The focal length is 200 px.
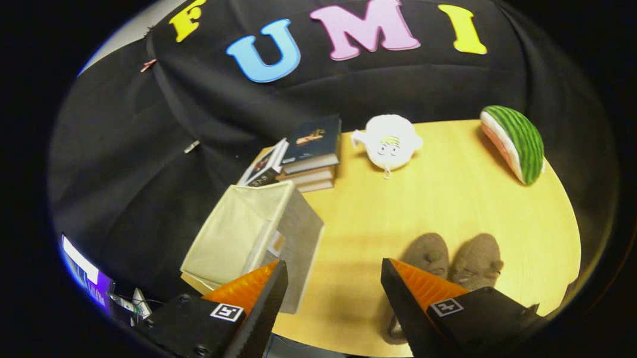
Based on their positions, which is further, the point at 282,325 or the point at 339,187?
the point at 339,187

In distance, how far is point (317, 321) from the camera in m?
0.27

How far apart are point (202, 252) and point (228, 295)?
371mm

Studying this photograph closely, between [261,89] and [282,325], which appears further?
[261,89]

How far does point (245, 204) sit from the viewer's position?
0.48m

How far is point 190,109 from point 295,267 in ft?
3.67

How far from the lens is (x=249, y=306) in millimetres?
75

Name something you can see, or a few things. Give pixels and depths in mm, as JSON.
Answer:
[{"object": "wooden table", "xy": [454, 200], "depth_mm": 356}]

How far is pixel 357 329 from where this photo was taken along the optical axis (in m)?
0.23

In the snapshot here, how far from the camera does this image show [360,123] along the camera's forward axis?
0.83 meters

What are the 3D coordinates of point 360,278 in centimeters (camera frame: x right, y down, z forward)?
(7.6, 21.5, 31.8)

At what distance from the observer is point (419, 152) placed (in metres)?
0.53

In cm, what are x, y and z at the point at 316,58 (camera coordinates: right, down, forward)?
(-2.2, -56.4, 65.4)

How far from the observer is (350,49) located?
0.60 metres

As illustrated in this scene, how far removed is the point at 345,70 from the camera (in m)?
0.67

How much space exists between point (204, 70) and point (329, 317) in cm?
121.0

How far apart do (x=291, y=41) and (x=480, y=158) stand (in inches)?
33.16

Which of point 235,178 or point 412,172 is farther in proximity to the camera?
point 235,178
